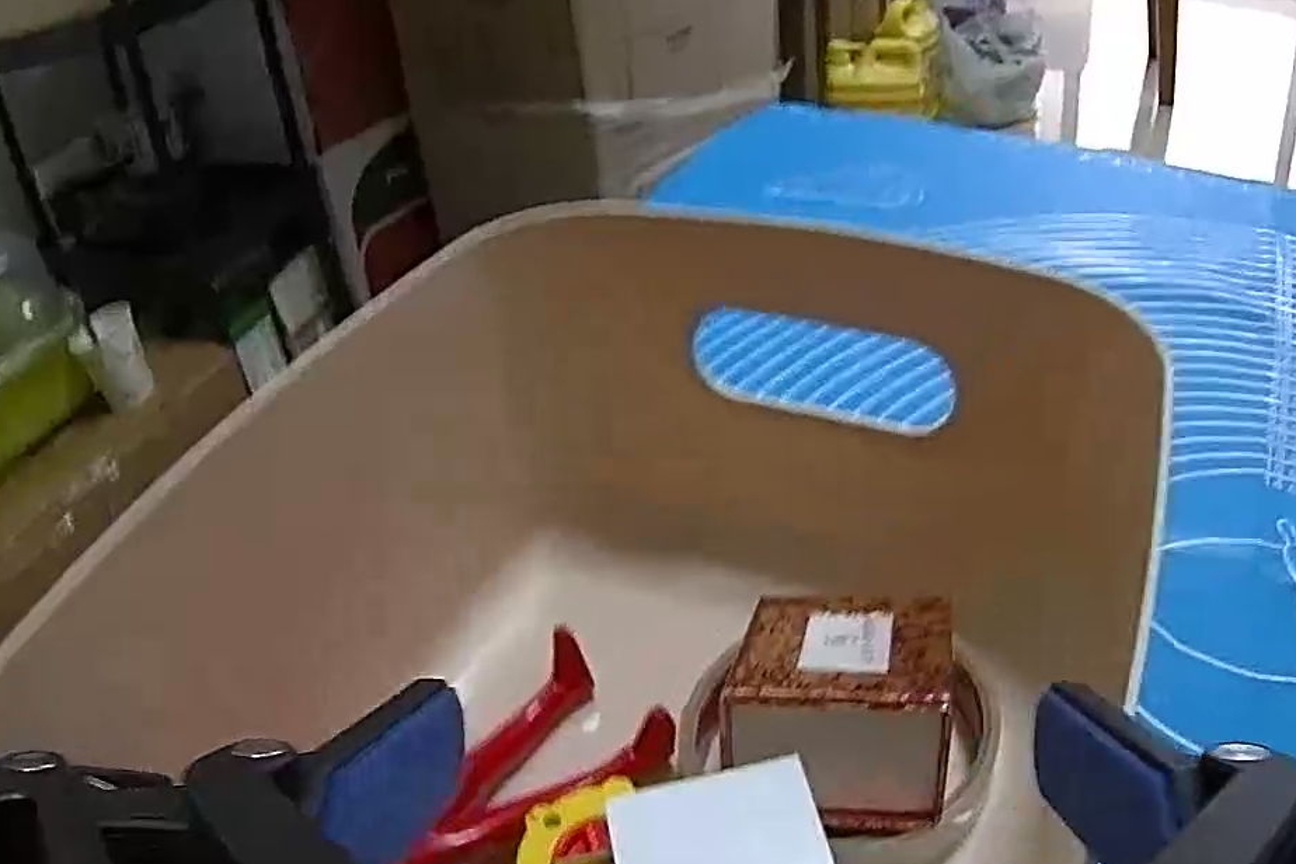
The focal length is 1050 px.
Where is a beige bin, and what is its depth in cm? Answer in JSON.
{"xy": [501, 455], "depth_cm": 32.6}
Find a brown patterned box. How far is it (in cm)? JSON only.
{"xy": [836, 683], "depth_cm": 24.0}
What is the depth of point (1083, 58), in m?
1.986
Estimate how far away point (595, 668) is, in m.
0.317
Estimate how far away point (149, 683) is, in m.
0.215
